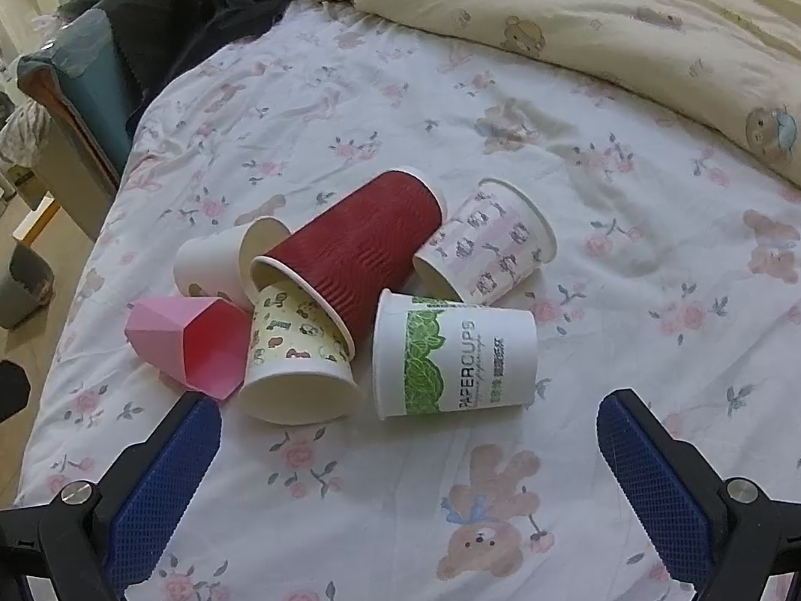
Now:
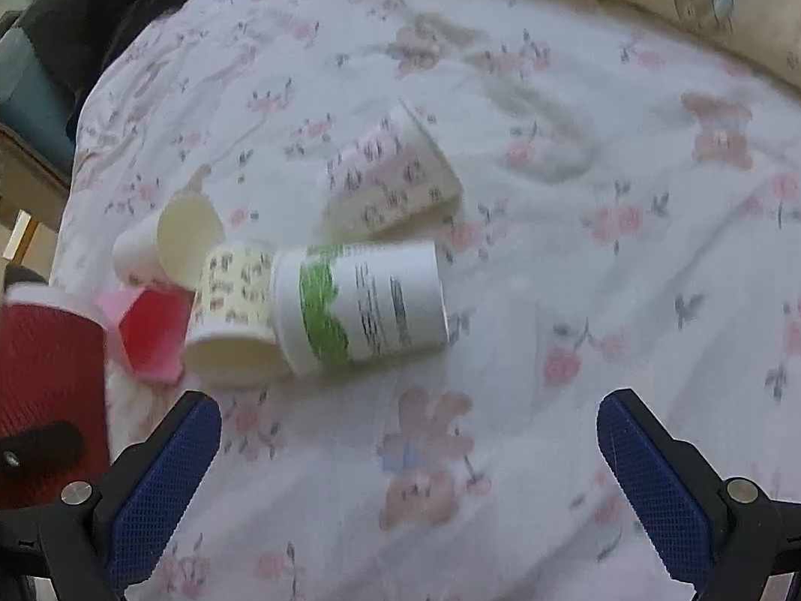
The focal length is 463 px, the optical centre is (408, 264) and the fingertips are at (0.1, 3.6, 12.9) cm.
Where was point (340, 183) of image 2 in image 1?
[436, 243]
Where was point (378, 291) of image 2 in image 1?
[482, 348]
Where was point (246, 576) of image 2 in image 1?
out of view
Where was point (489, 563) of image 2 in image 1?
out of view
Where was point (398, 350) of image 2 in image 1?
[482, 407]
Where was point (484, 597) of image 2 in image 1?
out of view
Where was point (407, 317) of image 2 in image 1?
[504, 376]
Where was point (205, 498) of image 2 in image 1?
[235, 526]
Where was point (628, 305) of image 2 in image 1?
[688, 390]
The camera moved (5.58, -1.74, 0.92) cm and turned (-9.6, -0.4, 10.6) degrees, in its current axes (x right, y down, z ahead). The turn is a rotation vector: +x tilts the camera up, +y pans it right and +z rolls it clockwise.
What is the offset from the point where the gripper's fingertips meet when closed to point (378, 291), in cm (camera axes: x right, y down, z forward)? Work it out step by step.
Same point in image 1: (482, 348)
Lens distortion: small
Corrected for the turn = (482, 348) rotated by (9.6, 0.4, -10.6) degrees = (491, 255)
Parallax in x = 491 - 378 = 113 px
Pixels from centre = 491 - 408 = 83 px
Depth = (focal length · move right - pixels from centre · move ahead) / parallax = (463 · 5.58 - 83 · 0.92) / 113 = (2583.54 - 76.36) / 113 = 2507.18 / 113 = 22.2 cm
Right of the camera = (x - centre x) · depth / focal length = (378 - 408) · 22.2 / 463 = -1.4 cm
Down from the camera = (y - centre y) · depth / focal length = (291 - 264) · 22.2 / 463 = 1.3 cm
Offset = (right, down, depth) - fingertips = (-1.4, 1.3, 22.2) - (0.1, 3.6, 12.9) = (-1.5, -2.3, 9.3) cm
Between the fingers? no
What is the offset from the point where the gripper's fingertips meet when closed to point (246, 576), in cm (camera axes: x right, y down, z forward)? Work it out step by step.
Same point in image 1: out of view, so can't triangulate
Estimated depth ≈ 21.4 cm
Right of the camera ≈ -9.5 cm
Down from the camera ≈ 18.4 cm
Offset = (right, down, depth) - fingertips = (-9.5, 18.4, 21.4) - (0.1, 3.6, 12.9) = (-9.6, 14.8, 8.5) cm
Between the fingers? no
